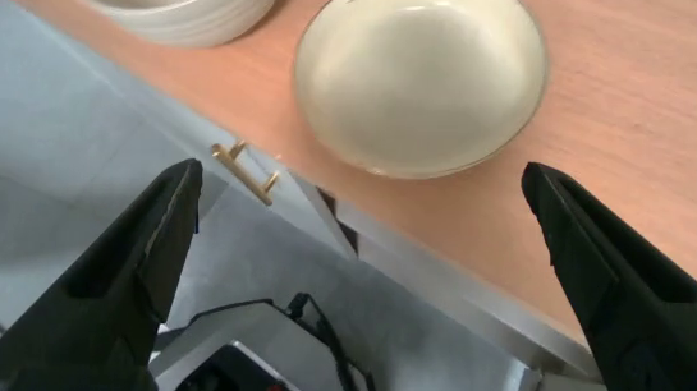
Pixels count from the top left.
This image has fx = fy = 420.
- Compute the depth of the spot at pixel (501, 182) in camera coordinates.
- About 229 mm.
- How far back from the lens is the spot at pixel (413, 330)?
- About 924 mm.
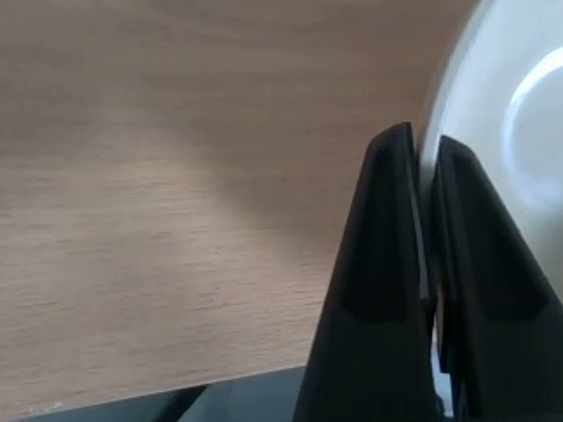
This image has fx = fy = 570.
- Compute the depth of the spot at pixel (333, 23) in camera coordinates.
- About 165 mm.
- How far back from the lens is the spot at pixel (131, 84)?
- About 146 mm.
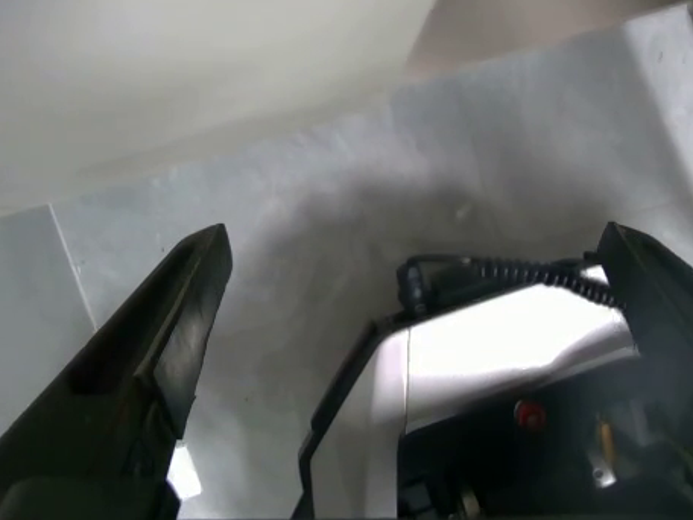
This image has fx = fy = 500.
- Compute the depth of the spot at pixel (391, 390) in camera coordinates.
- About 444 mm.
- How far back from the lens is the spot at pixel (602, 347)?
- About 446 mm.
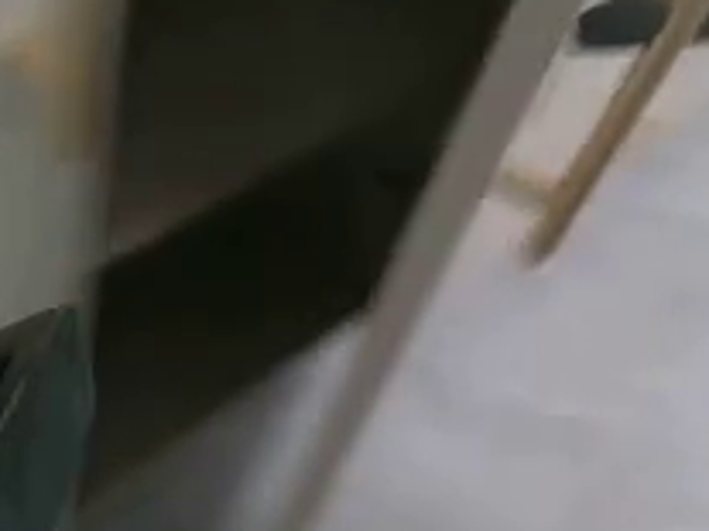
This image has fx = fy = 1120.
- Compute the depth of the spot at pixel (464, 488) in camera coordinates.
- About 955 mm.
- How far back from the lens is the spot at pixel (508, 433)?
- About 990 mm.
